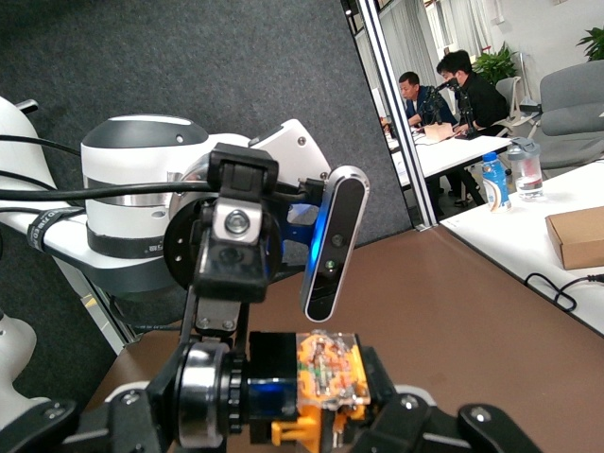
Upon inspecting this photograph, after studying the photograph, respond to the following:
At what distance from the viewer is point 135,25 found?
1116 millimetres

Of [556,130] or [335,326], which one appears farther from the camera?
[556,130]

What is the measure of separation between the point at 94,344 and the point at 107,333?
5.7 centimetres

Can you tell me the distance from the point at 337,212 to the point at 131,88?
3.899ft

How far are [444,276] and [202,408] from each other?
0.967 metres

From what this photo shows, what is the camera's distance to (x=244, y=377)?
0.124 m

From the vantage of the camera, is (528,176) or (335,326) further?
(528,176)

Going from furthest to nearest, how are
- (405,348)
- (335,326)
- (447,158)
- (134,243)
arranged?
(447,158)
(335,326)
(405,348)
(134,243)

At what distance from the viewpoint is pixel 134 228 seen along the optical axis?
0.275 meters

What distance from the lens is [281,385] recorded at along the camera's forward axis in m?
0.120

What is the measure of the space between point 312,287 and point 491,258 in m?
0.895

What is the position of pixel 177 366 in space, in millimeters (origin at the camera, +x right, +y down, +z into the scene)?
(-45, 50, 130)

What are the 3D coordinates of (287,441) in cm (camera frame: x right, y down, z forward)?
(-0.5, 7.2, 12.1)

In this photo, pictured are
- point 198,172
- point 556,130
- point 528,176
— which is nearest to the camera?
point 198,172

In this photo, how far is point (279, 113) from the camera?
1.237m

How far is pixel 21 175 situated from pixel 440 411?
1.507ft

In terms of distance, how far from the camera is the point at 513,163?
1239mm

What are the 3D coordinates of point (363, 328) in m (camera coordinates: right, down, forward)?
(0.153, 0.255, 0.910)

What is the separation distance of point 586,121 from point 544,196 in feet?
5.877

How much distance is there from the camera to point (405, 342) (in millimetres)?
804

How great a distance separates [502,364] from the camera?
2.155 ft

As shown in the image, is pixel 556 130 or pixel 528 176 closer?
pixel 528 176

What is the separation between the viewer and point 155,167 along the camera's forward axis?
26.6 cm
